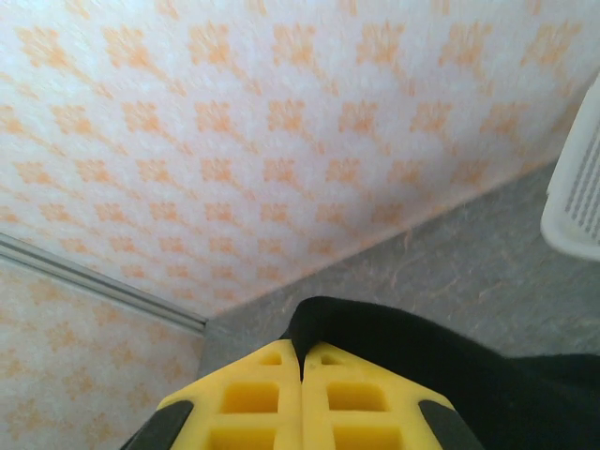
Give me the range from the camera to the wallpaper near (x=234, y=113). Estimated at 0.472 meters.
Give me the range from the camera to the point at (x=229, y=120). Estimated at 0.479 meters.
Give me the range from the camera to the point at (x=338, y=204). Estimated at 0.599 meters.
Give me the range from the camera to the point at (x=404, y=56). Estimated at 0.411 meters.
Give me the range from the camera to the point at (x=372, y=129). Estimated at 0.486 meters.
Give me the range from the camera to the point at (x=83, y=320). Estimated at 0.734 meters.
